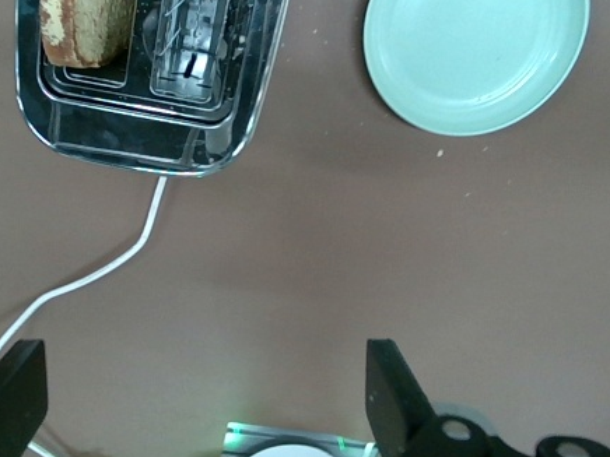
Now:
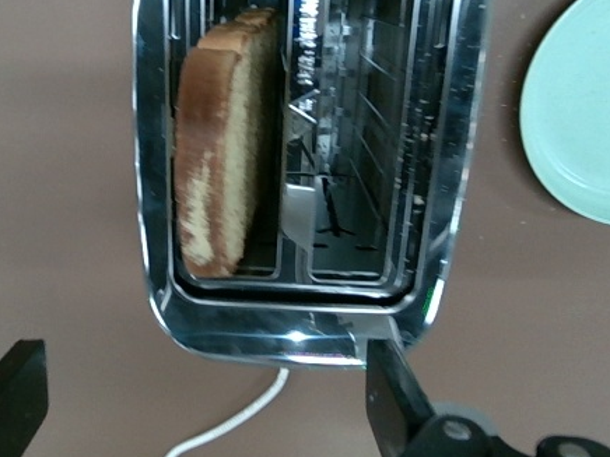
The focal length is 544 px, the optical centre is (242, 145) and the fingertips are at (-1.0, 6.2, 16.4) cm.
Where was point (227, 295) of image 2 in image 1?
[81, 96]
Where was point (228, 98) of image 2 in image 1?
out of view
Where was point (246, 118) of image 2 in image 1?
out of view
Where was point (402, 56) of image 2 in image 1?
out of view
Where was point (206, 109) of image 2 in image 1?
out of view
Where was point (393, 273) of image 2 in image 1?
[217, 96]
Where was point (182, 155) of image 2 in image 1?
out of view
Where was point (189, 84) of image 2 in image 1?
out of view
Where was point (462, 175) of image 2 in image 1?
[277, 21]
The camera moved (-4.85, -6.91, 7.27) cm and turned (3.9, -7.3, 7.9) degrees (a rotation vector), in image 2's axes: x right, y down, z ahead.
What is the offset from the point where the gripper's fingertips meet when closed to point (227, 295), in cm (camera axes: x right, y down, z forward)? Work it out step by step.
Same point in image 1: (81, 96)
Lens distortion: small
Without the rotation = (81, 96) rotated by (-3.9, 7.3, -7.9) degrees = (152, 151)
Disparity in y = 151 − 295 = -144 px
Pixels from centre = 151 − 145 = 6 px
Depth = (focal length × move down − pixels from centre × move ahead) ÷ disparity = (544 × (-6.91) − 6 × 7.27) ÷ (-144) = (-3759.04 − 43.62) ÷ (-144) = -3802.66 ÷ (-144) = 26.4 cm
Right of the camera = (x − centre x) × depth ÷ focal length = (227 − 242) × 26.4 ÷ 544 = -0.7 cm
Down from the camera = (y − centre y) × depth ÷ focal length = (295 − 145) × 26.4 ÷ 544 = 7.3 cm
Offset = (right, down, depth) − fingertips = (-0.7, 7.3, 26.4) − (-1.0, 6.2, 16.4) = (0.3, 1.1, 10.0) cm
Would the fingertips close on that exact spot? no
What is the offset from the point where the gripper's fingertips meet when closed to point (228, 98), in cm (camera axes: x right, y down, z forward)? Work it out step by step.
Same point in image 1: out of view, so can't triangulate
Depth ≈ 19.7 cm
Right of the camera = (x − centre x) × depth ÷ focal length = (228 − 242) × 19.7 ÷ 544 = -0.5 cm
Down from the camera = (y − centre y) × depth ÷ focal length = (98 − 145) × 19.7 ÷ 544 = -1.7 cm
Offset = (right, down, depth) − fingertips = (-0.5, -1.7, 19.7) − (-1.0, 6.2, 16.4) = (0.5, -7.9, 3.3) cm
Would the fingertips close on that exact spot? no
